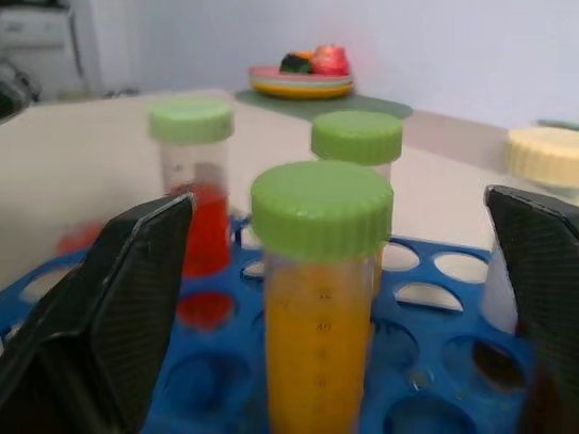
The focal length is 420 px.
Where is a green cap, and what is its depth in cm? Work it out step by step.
Location: (320, 210)
Endpoints: (252, 212), (391, 212)
Span in the image = 391 - 252 = 139 px
True span: about 3.3 cm
Distance = focal length * true span / span in the image = 420 * 3.3 / 139 = 10.0 cm
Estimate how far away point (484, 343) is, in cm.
15.9
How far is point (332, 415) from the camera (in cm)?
11.7
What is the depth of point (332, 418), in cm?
11.7
